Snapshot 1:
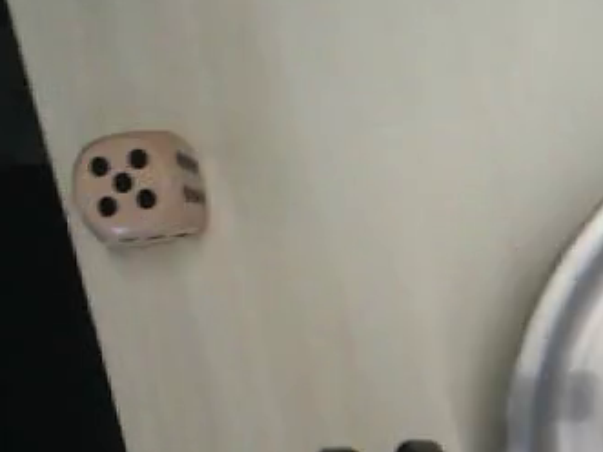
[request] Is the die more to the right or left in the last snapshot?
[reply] left
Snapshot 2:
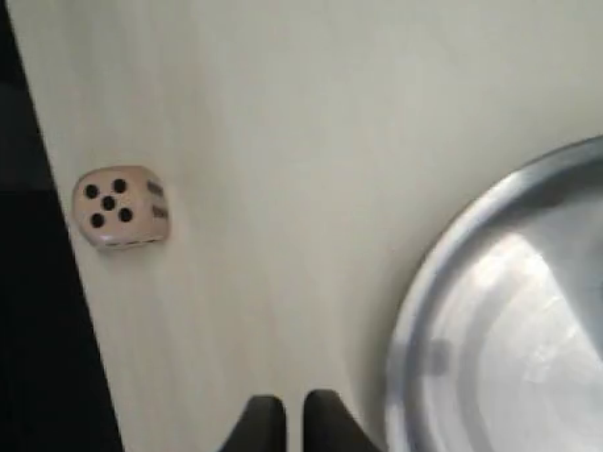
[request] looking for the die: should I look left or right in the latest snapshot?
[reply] left
